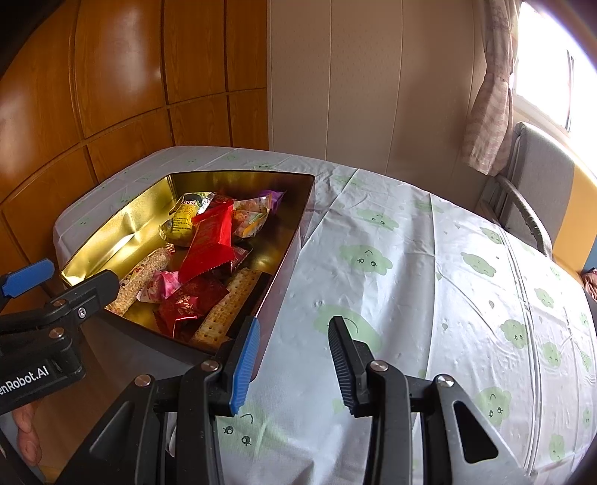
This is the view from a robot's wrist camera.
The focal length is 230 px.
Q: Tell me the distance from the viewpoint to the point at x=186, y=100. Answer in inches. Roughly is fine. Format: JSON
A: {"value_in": 29}
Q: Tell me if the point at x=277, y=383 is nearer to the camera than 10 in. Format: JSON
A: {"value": true}
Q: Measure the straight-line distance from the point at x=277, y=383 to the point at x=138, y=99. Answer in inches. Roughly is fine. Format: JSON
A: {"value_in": 39}
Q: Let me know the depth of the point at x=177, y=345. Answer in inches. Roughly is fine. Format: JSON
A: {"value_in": 5}
